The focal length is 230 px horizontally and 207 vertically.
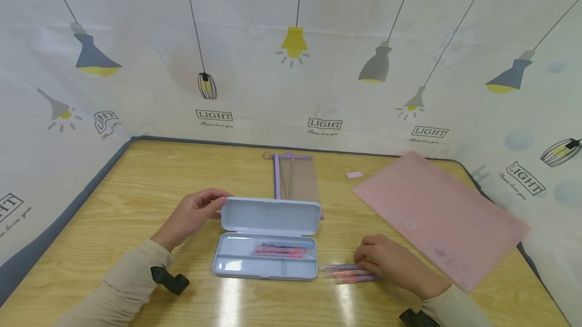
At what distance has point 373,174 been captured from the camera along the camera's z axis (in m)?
0.640

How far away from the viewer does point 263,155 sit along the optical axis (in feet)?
2.172

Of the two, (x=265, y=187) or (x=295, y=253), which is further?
(x=265, y=187)

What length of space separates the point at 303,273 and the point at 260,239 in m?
0.113

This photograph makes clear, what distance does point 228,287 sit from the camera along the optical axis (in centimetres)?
41.6

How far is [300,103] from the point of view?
0.566 m

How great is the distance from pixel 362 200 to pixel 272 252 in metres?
0.265

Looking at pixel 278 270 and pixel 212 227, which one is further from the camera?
pixel 212 227

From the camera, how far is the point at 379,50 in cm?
47.4

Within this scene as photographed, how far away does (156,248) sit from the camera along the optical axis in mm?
353

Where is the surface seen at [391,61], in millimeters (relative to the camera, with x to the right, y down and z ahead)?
(219, -245, 493)

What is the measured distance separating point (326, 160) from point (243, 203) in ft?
1.025

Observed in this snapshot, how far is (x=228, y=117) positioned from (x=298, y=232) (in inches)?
14.54

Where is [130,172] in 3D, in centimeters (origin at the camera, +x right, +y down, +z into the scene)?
(-41.4, 2.4, 59.3)

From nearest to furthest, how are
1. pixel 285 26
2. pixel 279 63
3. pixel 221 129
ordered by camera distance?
1. pixel 285 26
2. pixel 279 63
3. pixel 221 129

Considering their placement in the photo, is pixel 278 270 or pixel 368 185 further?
pixel 368 185

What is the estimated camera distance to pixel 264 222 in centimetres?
47.1

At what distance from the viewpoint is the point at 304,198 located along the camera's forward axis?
56.7cm

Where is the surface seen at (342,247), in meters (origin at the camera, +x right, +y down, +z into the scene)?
(0.112, 0.201, 0.493)

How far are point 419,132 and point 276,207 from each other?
1.528ft

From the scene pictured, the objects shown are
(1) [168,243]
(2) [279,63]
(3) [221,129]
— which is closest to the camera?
(1) [168,243]

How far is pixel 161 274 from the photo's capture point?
0.346 meters

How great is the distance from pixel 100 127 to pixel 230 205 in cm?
38.5
